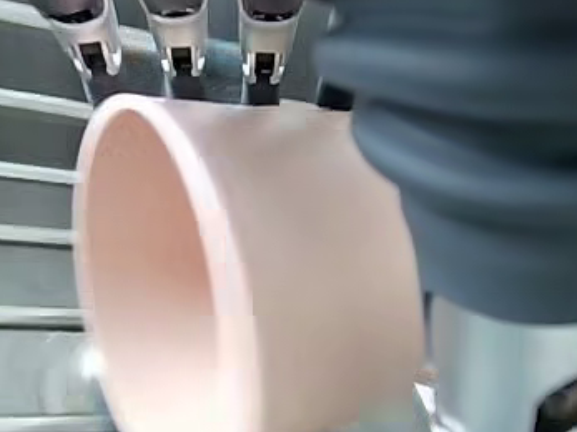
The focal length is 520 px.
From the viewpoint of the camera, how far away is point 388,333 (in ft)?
0.371

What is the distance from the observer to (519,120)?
5.1 centimetres

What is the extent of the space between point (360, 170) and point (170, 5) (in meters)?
0.065

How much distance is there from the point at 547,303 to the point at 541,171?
0.77 inches

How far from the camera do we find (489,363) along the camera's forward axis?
74 mm

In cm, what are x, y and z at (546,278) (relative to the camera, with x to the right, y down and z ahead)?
(3.0, 0.7, 6.3)

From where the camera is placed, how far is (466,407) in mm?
81

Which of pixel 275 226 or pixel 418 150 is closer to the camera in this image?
pixel 418 150

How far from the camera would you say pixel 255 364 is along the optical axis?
95 millimetres

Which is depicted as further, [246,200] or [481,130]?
[246,200]

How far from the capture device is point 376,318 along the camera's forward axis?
0.112 metres

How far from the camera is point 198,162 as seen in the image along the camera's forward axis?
0.348 feet

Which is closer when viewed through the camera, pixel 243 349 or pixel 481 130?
pixel 481 130

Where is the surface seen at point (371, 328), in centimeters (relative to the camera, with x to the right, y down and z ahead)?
(1.7, 2.4, 11.1)

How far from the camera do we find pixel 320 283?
0.106 metres

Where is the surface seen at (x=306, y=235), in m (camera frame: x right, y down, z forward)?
(0.004, 0.004, 0.108)

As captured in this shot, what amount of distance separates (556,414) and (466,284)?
1.09 inches

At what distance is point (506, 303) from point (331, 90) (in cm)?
10.7

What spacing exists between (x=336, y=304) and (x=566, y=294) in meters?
0.049

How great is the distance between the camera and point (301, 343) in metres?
0.101
